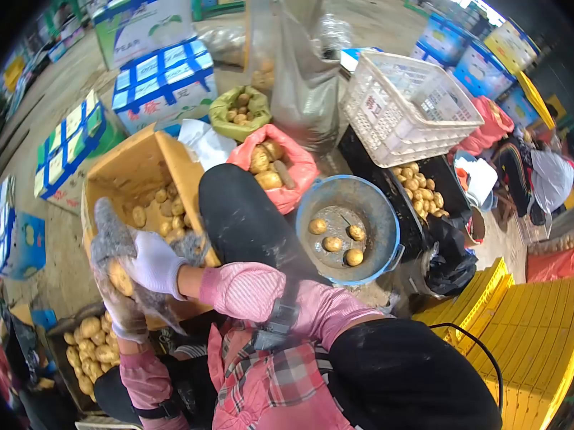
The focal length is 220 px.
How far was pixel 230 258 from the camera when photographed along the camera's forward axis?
0.417 meters

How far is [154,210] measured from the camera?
0.828 meters

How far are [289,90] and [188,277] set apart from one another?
0.625 metres

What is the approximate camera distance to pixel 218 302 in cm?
26.2

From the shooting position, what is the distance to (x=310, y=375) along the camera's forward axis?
7.09 inches

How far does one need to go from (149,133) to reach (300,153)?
0.485m

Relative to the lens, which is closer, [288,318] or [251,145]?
[288,318]

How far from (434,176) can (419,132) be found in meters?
0.507

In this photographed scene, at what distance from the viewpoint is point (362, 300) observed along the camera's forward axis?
81.5cm

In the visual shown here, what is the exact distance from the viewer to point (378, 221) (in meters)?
0.841

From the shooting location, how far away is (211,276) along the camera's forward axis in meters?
0.269

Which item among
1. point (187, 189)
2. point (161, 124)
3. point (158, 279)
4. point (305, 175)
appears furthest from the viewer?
point (161, 124)

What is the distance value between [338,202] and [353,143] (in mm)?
283

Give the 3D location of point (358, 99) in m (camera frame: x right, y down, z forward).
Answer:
(0.250, -0.425, 0.690)

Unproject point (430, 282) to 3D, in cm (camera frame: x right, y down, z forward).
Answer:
(47.6, 21.7, 59.2)

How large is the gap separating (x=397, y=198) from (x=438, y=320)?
1.596 ft

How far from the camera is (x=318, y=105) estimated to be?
2.207ft

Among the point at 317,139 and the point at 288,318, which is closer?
the point at 288,318

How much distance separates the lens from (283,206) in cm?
69.8

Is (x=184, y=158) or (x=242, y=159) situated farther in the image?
(x=242, y=159)

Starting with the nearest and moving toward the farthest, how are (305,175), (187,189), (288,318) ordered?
(288,318) < (187,189) < (305,175)

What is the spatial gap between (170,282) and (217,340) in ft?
0.889

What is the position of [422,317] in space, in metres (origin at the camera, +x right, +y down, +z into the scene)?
(0.547, 0.405, 0.697)
